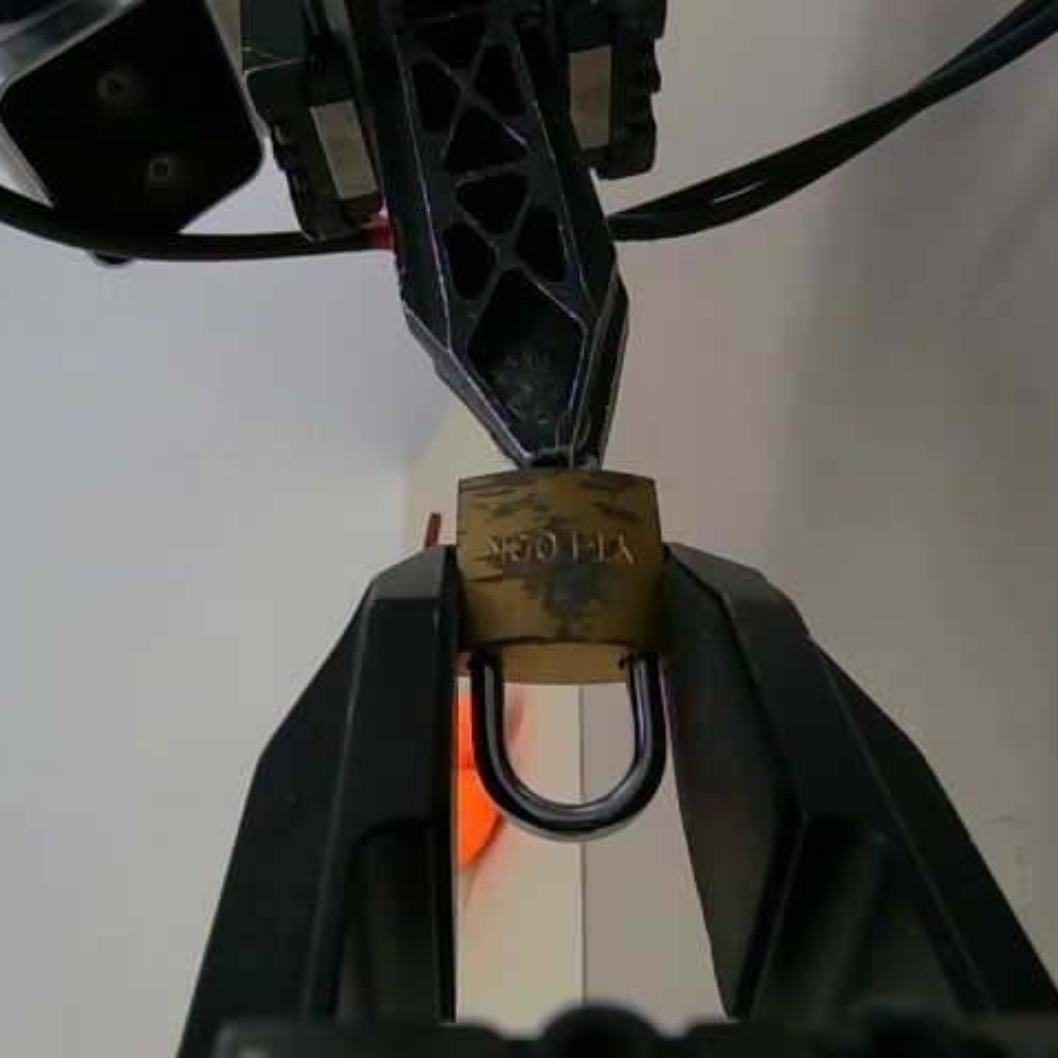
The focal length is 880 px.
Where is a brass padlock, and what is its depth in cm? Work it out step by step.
Pixel: (560, 552)
Endpoints: (559, 470), (559, 684)
Size in the image = 684 - 470 = 214 px
Physical size ≈ 2.5 cm
Distance from the camera = focal length · physical size / size in the image = 880 · 2.5 / 214 = 10.3 cm
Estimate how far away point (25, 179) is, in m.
0.154
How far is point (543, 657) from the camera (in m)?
0.095
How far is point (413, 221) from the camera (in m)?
0.113
